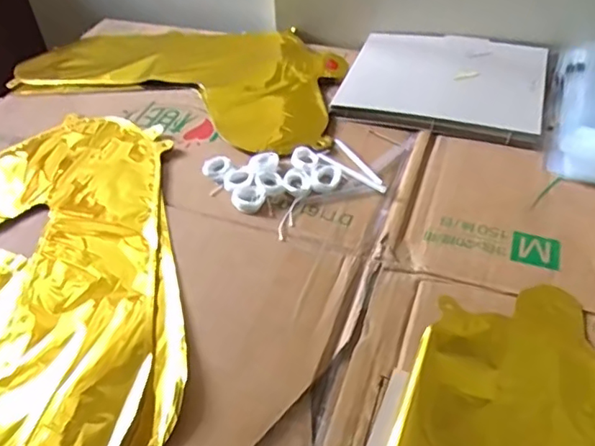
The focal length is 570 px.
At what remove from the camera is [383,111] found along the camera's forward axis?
578mm

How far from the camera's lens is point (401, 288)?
1.379 feet

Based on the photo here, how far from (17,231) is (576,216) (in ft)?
1.535

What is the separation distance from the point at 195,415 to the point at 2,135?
40.8 centimetres

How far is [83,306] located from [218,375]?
12.2 cm

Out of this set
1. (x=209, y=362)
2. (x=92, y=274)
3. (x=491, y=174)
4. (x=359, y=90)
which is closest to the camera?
(x=209, y=362)

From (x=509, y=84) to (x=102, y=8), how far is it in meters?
0.930

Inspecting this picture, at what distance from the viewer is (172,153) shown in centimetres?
54.8

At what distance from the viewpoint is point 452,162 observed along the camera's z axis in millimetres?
530

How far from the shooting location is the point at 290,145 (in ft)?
1.798

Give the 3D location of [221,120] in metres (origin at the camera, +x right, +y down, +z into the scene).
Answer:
(-0.080, -0.108, 0.591)

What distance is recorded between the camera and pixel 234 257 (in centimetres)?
44.8

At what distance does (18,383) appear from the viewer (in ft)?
1.192

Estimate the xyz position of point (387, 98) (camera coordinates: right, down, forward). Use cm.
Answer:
(9.1, -12.7, 58.9)

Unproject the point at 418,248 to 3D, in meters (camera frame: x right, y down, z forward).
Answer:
(0.094, 0.020, 0.451)

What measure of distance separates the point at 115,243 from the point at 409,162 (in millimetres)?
274

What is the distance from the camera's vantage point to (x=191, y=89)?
0.639 meters

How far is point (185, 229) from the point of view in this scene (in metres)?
0.471

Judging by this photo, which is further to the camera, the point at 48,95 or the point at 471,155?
the point at 48,95

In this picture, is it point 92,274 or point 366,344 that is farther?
point 92,274

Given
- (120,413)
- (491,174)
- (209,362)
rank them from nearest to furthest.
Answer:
(120,413)
(209,362)
(491,174)

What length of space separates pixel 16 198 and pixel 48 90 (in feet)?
0.665

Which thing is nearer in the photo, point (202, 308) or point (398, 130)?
point (202, 308)
